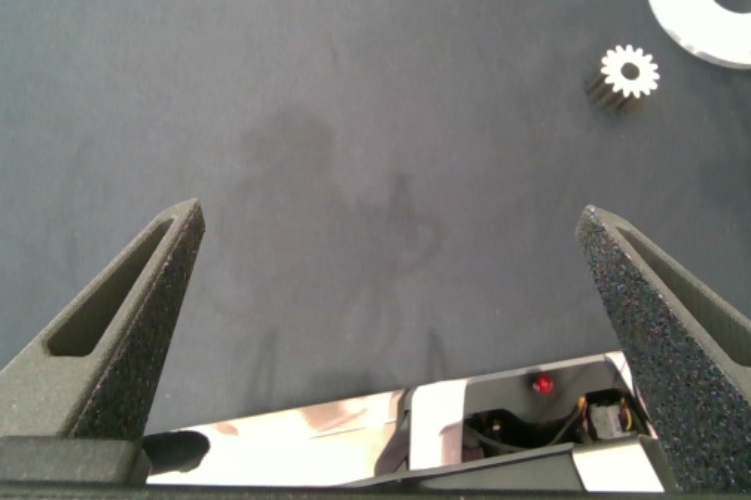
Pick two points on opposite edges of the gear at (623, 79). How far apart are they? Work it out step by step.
Actual size ~ 3.8 cm
Edges: (601, 65), (646, 94)
Size in the image = sqrt((646 - 601)**2 + (94 - 65)**2) = 54 px
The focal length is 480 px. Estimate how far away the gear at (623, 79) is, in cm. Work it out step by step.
Depth = focal length * actual size / size in the image = 480 * 3.8 / 54 = 33.8 cm
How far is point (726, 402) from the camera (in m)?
0.075
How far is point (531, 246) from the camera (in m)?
0.339
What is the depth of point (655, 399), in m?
0.094
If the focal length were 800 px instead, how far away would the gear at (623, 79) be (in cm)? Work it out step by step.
Depth = focal length * actual size / size in the image = 800 * 3.8 / 54 = 56.3 cm
